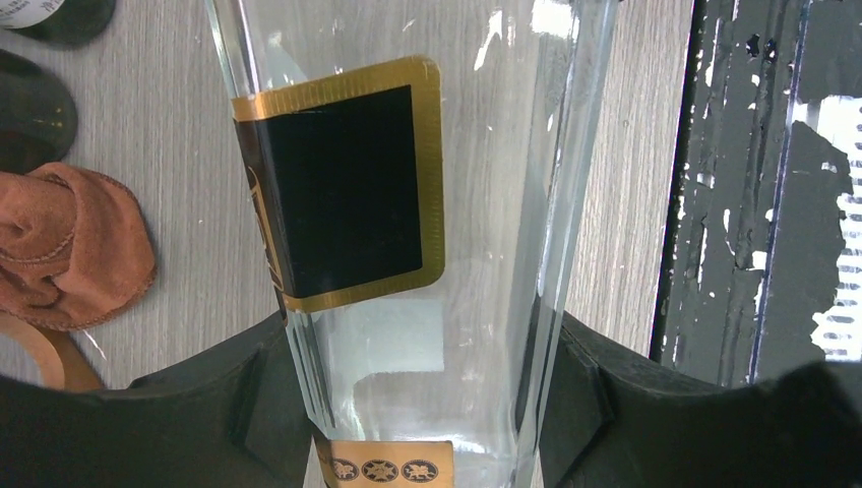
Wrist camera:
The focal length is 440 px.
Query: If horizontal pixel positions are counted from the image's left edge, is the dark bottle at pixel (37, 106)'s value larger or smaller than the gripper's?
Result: smaller
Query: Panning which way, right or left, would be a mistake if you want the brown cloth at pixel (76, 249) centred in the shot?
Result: right
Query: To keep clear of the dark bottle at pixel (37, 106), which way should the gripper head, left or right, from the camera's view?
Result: right
